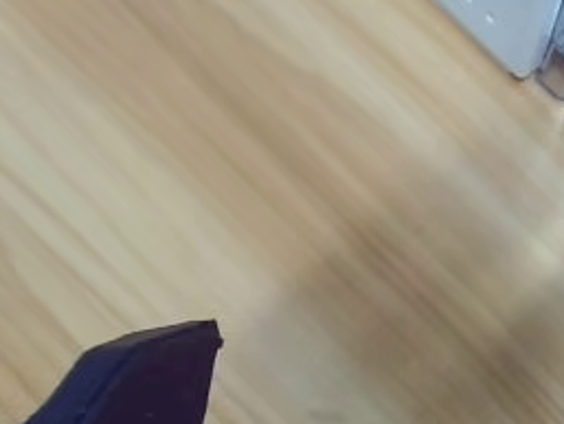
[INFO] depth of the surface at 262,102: 0.288 meters.
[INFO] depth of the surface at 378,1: 0.297 meters.
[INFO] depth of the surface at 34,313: 0.270 meters.
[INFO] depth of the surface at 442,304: 0.246 meters.
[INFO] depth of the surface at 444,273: 0.250 meters.
